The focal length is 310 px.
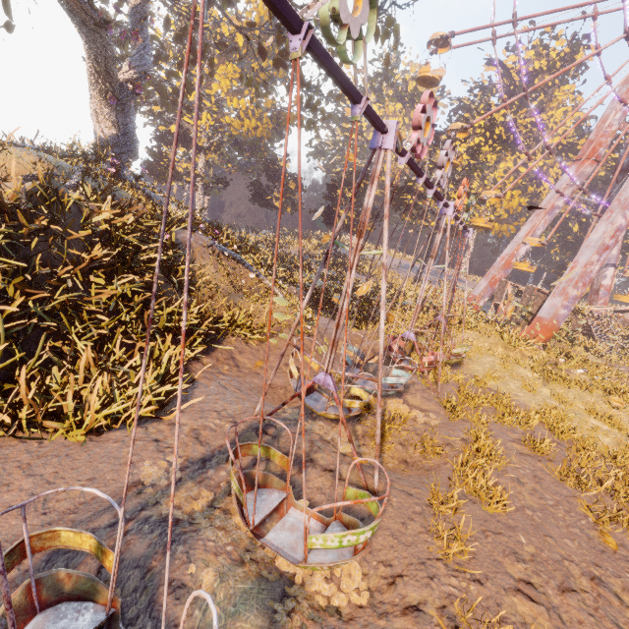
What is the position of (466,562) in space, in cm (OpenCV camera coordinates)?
(233, 380, 482)

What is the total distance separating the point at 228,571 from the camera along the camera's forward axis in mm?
4094

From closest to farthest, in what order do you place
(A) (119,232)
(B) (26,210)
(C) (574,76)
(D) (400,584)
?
(D) (400,584) < (B) (26,210) < (A) (119,232) < (C) (574,76)

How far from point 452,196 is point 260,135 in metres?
23.6

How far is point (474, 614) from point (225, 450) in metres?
4.63

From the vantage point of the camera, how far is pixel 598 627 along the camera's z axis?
169 inches

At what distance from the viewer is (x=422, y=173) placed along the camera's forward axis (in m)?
6.96

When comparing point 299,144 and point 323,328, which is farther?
point 323,328

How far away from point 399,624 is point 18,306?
891 cm

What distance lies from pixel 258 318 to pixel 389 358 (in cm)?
632

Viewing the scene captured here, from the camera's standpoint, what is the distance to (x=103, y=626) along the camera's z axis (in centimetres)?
316

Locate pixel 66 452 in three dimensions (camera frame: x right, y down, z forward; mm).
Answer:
(-4096, 2279, 5191)

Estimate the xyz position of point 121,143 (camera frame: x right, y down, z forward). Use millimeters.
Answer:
(-9316, -8226, 15172)

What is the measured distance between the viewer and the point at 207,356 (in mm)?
9688

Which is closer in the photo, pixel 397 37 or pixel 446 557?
pixel 446 557

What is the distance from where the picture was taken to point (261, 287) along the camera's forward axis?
13914 millimetres

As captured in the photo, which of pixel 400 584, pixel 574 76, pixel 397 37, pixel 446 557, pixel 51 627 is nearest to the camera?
pixel 51 627

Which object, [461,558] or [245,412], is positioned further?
[245,412]

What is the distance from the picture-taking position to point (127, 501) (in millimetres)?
4734

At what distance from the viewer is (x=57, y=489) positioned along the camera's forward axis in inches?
126

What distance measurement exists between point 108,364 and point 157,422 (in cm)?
184

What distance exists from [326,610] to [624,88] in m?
39.8

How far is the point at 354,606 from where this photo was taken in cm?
435
